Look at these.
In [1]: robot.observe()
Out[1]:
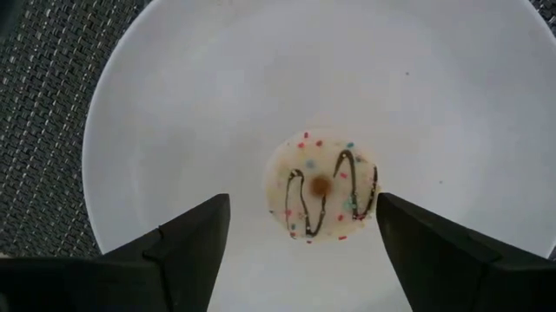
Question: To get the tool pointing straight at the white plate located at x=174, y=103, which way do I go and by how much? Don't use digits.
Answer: Left two inches / up two inches

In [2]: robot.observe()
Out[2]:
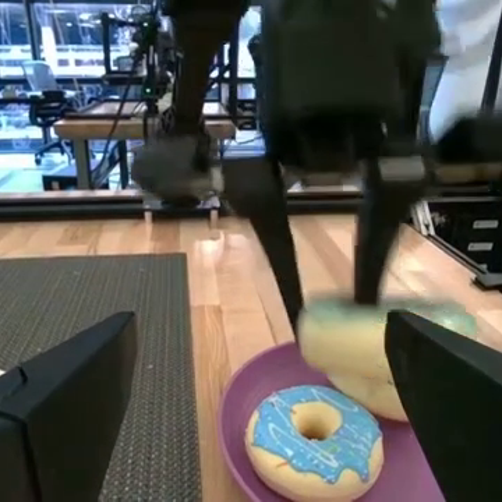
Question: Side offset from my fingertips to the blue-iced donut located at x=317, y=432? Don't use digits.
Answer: Right two inches

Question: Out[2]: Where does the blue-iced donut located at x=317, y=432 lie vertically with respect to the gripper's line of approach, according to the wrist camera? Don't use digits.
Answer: Down six inches

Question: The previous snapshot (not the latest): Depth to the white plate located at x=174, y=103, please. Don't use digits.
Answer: Four inches

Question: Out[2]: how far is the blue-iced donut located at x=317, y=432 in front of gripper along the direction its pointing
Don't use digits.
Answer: Five inches

